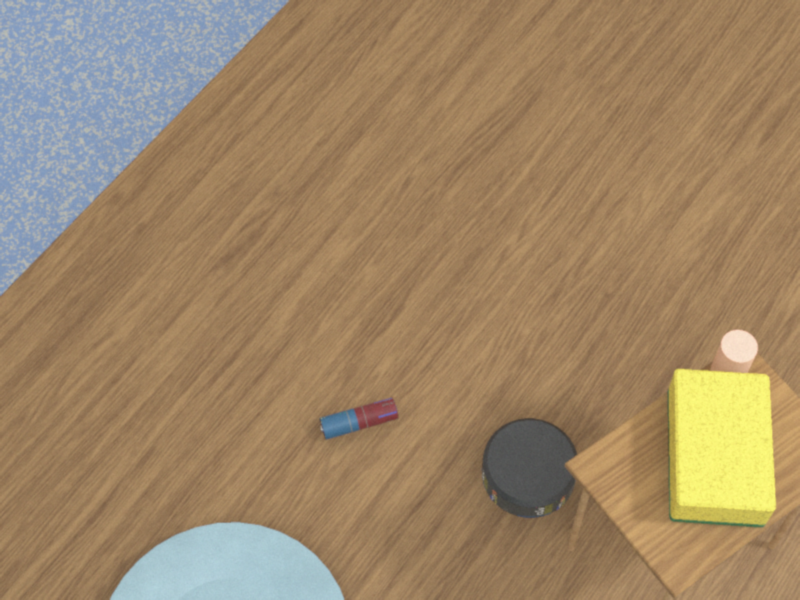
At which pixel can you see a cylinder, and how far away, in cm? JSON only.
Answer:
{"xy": [735, 352], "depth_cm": 107.9}

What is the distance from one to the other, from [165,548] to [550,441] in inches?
13.85

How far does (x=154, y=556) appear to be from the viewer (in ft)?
4.10

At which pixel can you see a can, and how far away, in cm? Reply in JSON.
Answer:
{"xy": [528, 467], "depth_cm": 126.4}

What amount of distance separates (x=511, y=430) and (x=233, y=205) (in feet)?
1.23

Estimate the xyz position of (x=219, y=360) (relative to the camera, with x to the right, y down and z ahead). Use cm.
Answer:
(-17.1, 5.7, 135.7)

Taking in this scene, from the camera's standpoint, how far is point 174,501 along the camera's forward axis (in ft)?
4.24

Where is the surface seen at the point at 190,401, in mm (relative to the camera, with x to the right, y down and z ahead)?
(-196, 95, 1337)

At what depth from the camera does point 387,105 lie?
58.84 inches

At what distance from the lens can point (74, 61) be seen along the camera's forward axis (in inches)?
100.24

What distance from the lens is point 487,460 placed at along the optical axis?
1.27 m

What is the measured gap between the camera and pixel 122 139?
246.5cm

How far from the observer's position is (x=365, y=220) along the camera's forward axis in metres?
1.43

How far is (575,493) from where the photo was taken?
4.229ft

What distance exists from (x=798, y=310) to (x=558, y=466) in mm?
299

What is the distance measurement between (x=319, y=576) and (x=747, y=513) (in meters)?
0.39

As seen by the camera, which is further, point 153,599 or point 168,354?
point 168,354

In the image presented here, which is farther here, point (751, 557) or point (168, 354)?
point (168, 354)

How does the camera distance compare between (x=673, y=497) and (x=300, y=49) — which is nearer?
(x=673, y=497)
